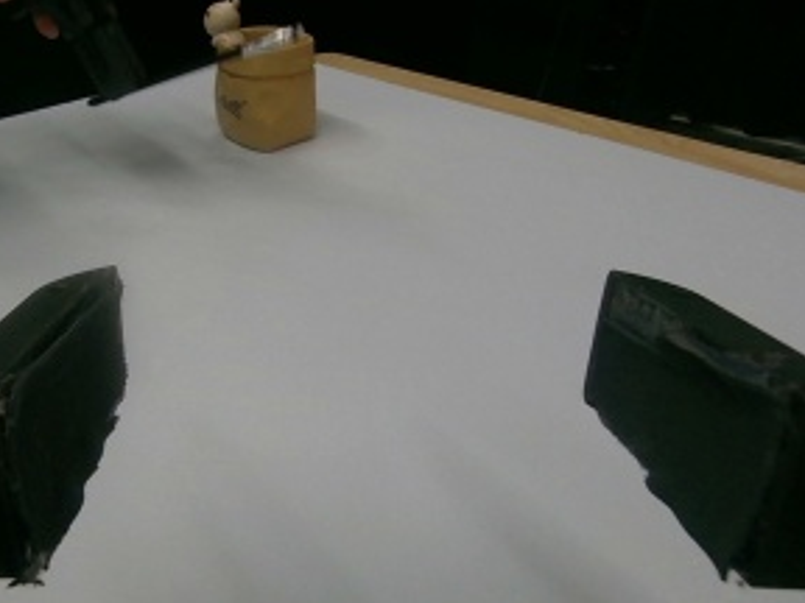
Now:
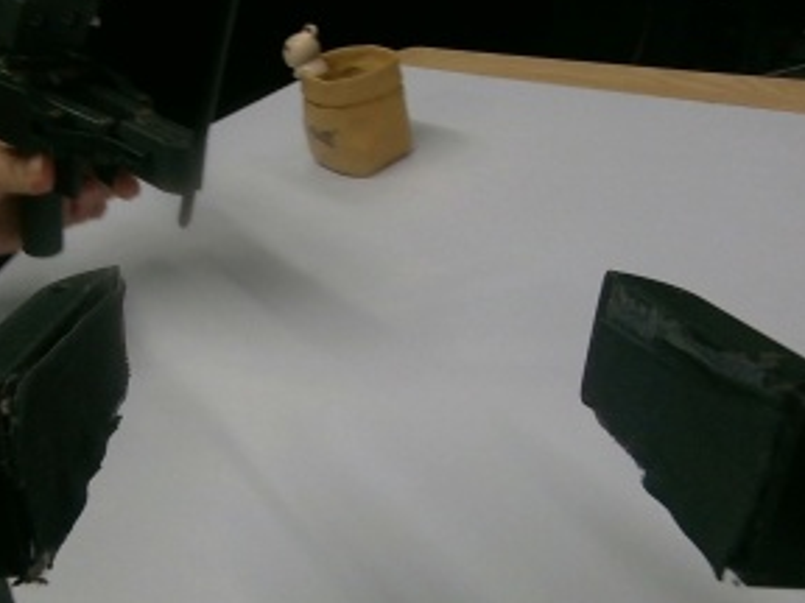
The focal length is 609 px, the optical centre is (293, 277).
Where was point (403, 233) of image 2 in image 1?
[297, 203]
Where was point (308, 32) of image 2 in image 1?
[230, 1]
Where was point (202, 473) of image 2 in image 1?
hidden
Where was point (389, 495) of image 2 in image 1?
[247, 423]
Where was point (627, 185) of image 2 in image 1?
[502, 187]
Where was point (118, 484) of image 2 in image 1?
out of view
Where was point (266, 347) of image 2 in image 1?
[147, 289]
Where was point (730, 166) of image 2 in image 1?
[589, 182]
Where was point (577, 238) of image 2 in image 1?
[453, 225]
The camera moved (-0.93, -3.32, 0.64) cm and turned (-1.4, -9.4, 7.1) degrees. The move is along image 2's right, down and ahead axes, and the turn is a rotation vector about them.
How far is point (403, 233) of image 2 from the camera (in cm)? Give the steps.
Same point in image 1: (297, 203)
Lens distortion: small
Without the rotation = (297, 203) rotated by (1.4, 9.4, -7.1) degrees = (388, 181)
Shift in y = 181 - 233 = -52 px
Pixels from centre = 181 - 277 = -96 px
Depth = (focal length * move down - pixels from centre * move ahead) / shift = (609 * (-3.32) - (-96) * 0.64) / (-52) = (-2021.88 - (-61.44)) / (-52) = -1960.44 / (-52) = 37.7 cm
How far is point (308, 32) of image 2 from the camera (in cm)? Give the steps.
Same point in image 1: (230, 1)
Lens distortion: small
Without the rotation = (230, 1) rotated by (1.4, 9.4, -7.1) degrees = (295, -11)
Shift in y = -11 - 32 = -43 px
Pixels from centre = -11 - 277 = -288 px
Depth = (focal length * move down - pixels from centre * move ahead) / shift = (609 * (-3.32) - (-288) * 0.64) / (-43) = (-2021.88 - (-184.32)) / (-43) = -1837.56 / (-43) = 42.7 cm
